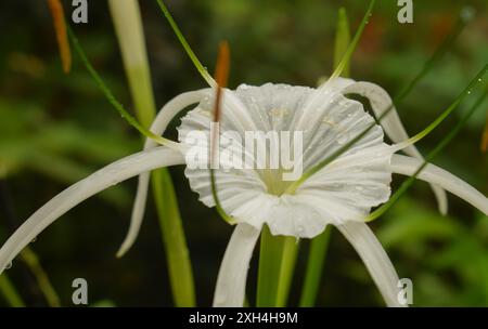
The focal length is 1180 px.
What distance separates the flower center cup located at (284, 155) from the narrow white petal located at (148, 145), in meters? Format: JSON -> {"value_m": 0.050}
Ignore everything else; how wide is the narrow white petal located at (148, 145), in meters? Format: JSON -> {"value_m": 0.009}
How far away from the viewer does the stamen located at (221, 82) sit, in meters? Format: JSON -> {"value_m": 0.313}
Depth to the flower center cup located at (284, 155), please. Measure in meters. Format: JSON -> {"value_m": 0.359}
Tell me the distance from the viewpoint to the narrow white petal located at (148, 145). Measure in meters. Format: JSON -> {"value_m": 0.384}
